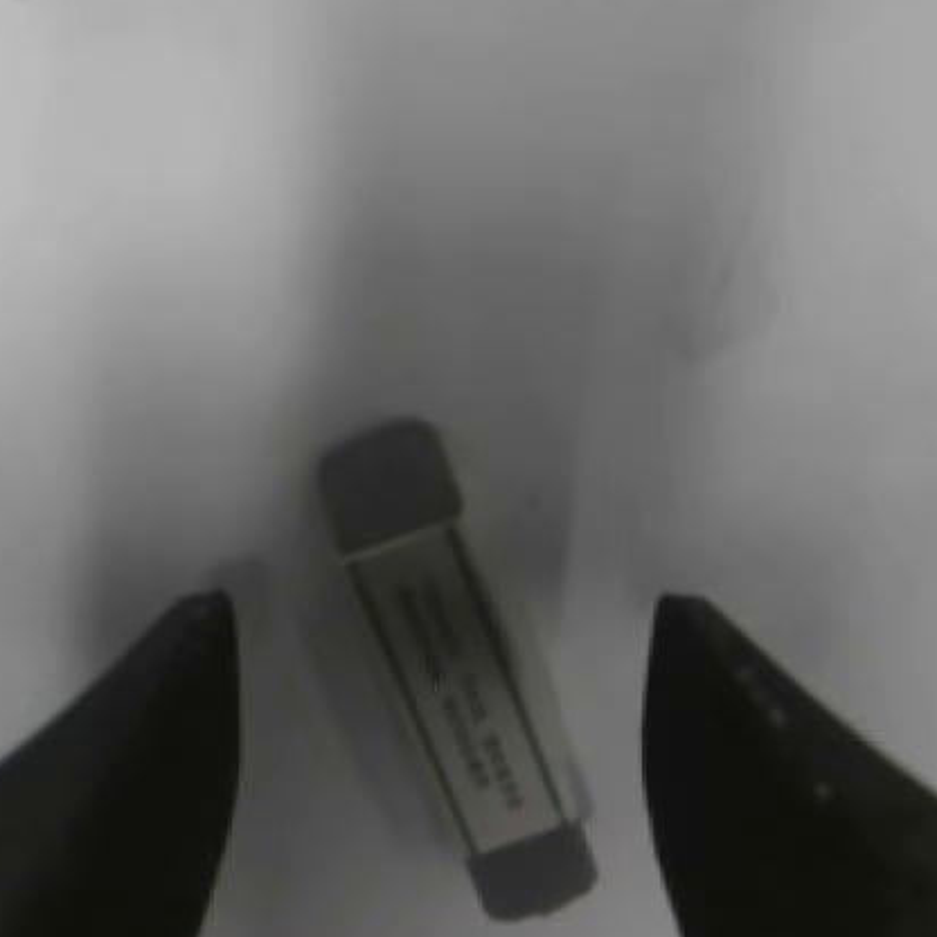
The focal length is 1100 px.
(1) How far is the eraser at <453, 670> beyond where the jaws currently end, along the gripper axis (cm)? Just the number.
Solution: 1.2
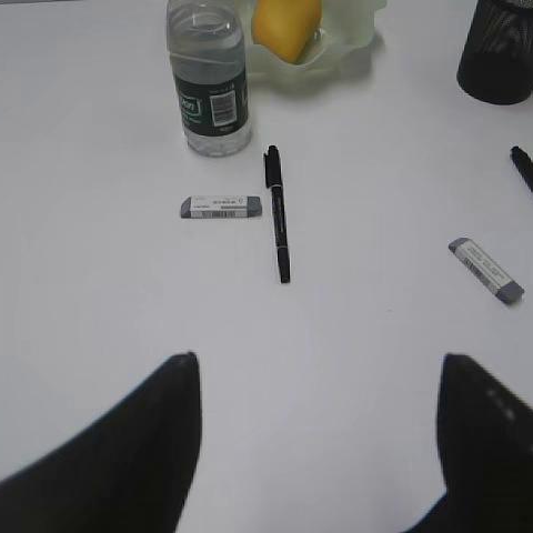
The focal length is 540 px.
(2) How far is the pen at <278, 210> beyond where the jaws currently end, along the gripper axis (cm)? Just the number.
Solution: 32.2
